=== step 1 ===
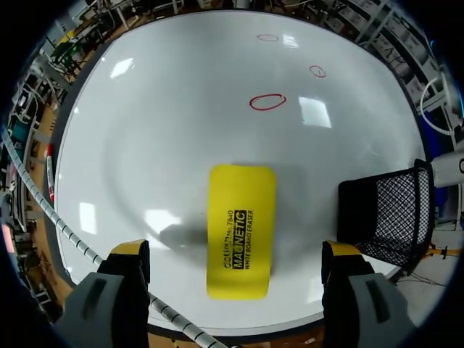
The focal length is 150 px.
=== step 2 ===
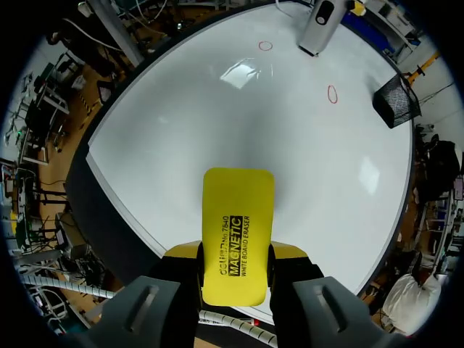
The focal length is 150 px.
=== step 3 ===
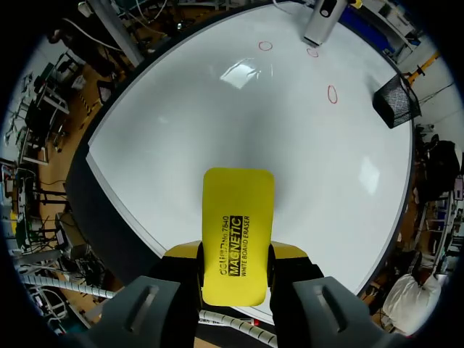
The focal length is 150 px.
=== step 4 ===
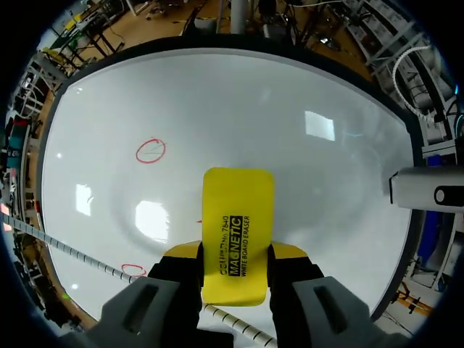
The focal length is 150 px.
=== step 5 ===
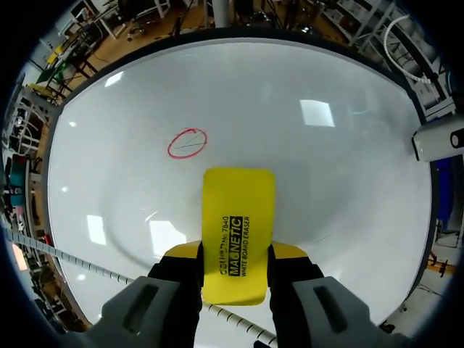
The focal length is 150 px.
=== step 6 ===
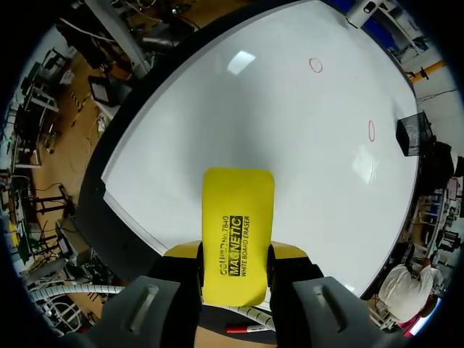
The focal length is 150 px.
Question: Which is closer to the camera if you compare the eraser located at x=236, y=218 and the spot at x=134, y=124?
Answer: The eraser located at x=236, y=218

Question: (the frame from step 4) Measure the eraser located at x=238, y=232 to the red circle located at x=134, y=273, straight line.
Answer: Roughly 16.4 cm

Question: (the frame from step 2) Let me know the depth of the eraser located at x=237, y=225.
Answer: Roughly 9.2 cm

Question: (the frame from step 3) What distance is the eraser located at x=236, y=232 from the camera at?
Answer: Roughly 9.2 cm

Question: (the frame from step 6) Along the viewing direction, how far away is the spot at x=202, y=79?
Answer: Roughly 17.7 cm

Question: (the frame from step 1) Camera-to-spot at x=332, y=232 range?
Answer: Roughly 13.1 cm

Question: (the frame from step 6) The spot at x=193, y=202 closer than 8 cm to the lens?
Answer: No

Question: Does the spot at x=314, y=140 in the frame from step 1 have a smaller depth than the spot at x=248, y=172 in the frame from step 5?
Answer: No

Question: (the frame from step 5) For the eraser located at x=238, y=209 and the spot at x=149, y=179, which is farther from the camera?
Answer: The spot at x=149, y=179

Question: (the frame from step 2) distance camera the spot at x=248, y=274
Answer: Roughly 8.7 cm

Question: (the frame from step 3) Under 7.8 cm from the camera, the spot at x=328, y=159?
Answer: No

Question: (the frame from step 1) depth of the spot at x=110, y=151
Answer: Roughly 13.5 cm

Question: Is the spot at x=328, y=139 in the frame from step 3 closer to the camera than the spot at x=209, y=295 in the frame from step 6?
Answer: No

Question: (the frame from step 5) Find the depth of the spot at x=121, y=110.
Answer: Roughly 13.8 cm

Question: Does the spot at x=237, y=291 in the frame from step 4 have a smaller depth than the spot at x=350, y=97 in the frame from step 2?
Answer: Yes

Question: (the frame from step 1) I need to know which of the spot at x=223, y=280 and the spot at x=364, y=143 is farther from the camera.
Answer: The spot at x=364, y=143

